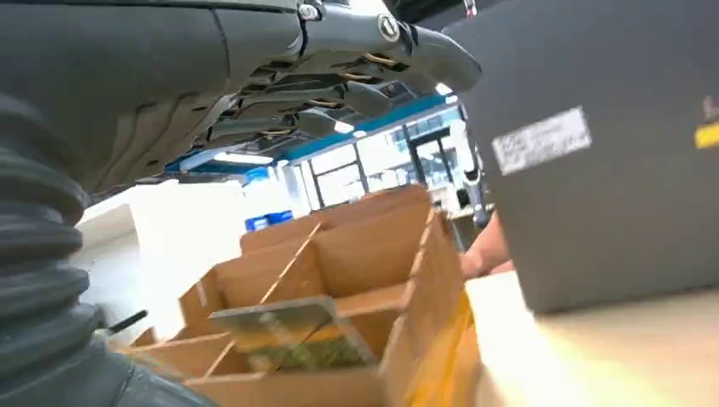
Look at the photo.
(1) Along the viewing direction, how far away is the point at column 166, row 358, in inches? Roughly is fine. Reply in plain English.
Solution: The range from the camera to the point at column 166, row 358 is 8 inches.
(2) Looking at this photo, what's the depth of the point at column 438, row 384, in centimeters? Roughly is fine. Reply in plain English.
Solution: The camera is separated from the point at column 438, row 384 by 17 centimeters.
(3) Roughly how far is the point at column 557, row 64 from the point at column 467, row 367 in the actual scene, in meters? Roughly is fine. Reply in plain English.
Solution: A straight line from the point at column 557, row 64 to the point at column 467, row 367 would be 0.23 meters long.
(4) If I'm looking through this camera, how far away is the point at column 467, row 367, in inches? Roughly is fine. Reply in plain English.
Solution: From where the picture was taken, the point at column 467, row 367 is about 9 inches away.
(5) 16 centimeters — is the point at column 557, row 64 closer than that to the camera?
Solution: No.
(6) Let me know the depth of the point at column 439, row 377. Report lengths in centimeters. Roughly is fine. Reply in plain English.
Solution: Along the camera's viewing axis, the point at column 439, row 377 is 17 centimeters out.
